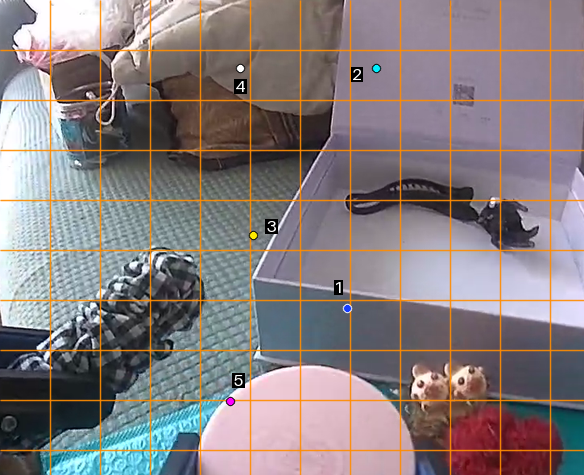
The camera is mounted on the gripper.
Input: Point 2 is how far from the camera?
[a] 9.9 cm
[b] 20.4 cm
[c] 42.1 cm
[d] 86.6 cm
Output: c
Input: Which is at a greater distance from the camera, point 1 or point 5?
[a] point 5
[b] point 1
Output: b
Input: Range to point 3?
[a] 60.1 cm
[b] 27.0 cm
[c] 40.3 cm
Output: c
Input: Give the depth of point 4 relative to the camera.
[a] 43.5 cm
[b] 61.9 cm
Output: a
